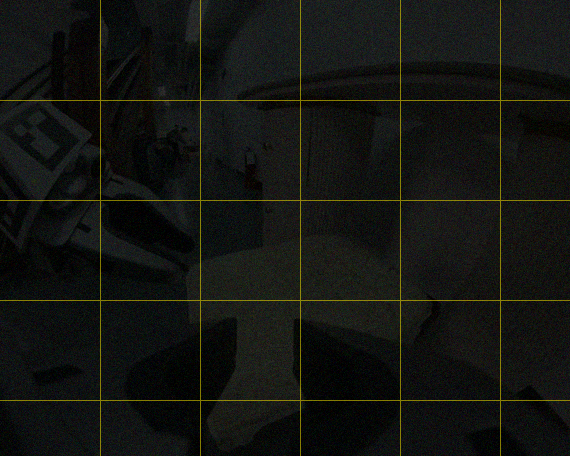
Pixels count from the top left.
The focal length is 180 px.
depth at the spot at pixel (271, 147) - 0.546 metres
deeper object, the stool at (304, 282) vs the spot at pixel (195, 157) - the spot at pixel (195, 157)
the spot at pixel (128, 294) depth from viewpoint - 0.801 metres
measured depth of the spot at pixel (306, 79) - 0.328 metres
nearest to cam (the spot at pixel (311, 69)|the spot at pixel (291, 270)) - the spot at pixel (291, 270)
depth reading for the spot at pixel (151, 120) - 1.981 metres
